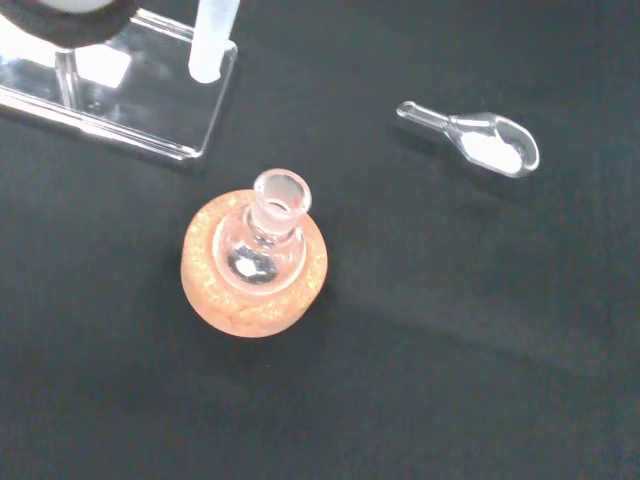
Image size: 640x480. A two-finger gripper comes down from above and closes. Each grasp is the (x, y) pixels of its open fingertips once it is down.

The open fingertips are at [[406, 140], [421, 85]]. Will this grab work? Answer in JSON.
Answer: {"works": false, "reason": "off_balance"}

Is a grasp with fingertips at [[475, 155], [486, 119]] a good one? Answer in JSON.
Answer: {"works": true}

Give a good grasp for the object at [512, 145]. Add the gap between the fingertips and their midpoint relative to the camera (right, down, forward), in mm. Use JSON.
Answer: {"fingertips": [[468, 164], [480, 108]], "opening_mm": 53, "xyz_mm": [109, -75, 439]}

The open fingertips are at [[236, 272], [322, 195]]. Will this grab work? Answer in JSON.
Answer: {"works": true}

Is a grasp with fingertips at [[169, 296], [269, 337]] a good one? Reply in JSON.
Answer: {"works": false, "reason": "slips"}

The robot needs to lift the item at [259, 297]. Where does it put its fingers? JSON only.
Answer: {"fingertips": [[181, 202], [348, 245]]}

